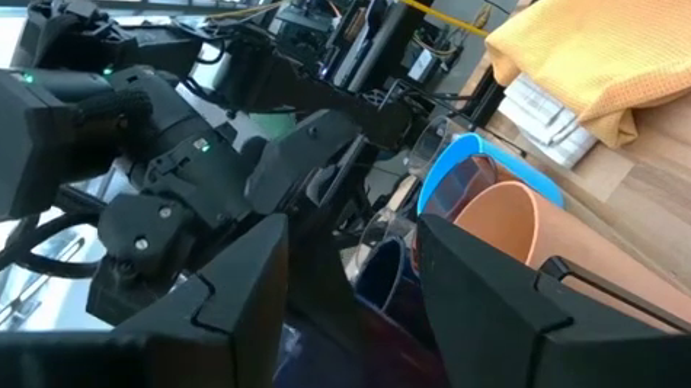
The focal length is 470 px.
From the fingertips, how would one move along the gripper's axes to arrive at the cloth at (x=646, y=29) in inches?

11.3 to the right, then 0.5 up, then 13.0 forward

